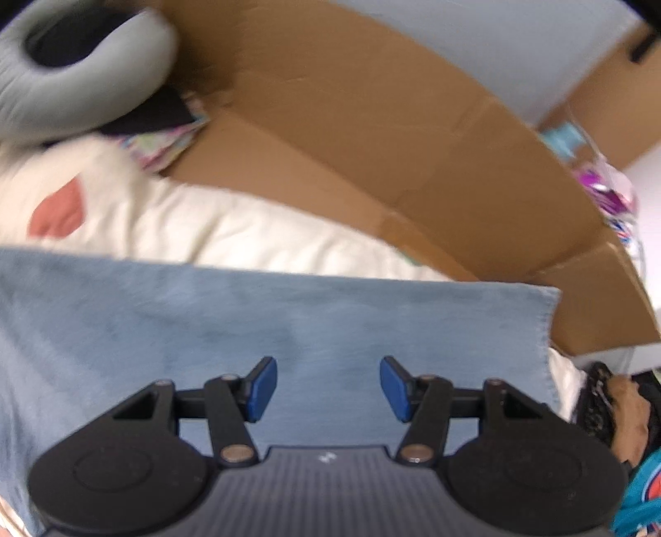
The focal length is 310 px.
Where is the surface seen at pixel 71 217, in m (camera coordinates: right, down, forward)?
(-0.219, -0.059, 0.189)

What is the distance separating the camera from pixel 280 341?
9.05 inches

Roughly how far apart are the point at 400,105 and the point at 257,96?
0.565ft

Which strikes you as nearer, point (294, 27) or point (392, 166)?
point (294, 27)

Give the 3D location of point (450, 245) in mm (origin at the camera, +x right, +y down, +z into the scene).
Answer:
(144, -47, 335)

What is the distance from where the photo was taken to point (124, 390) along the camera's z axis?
0.185 meters

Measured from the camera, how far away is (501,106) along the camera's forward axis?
196 millimetres

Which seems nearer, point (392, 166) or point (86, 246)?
point (86, 246)

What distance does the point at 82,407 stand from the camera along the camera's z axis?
0.546 ft

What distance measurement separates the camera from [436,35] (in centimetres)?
19.1

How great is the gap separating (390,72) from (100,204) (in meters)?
0.295

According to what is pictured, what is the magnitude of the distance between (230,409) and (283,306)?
0.157m

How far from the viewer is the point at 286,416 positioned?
0.215 m

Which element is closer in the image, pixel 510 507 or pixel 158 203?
pixel 510 507

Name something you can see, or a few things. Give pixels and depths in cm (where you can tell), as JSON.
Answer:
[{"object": "grey cushion", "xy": [83, 79]}, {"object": "cream quilt", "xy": [215, 223], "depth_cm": 25.7}]

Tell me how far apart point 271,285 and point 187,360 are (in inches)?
3.40

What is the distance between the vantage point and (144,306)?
0.205 m

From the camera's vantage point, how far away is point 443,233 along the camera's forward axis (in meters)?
0.332
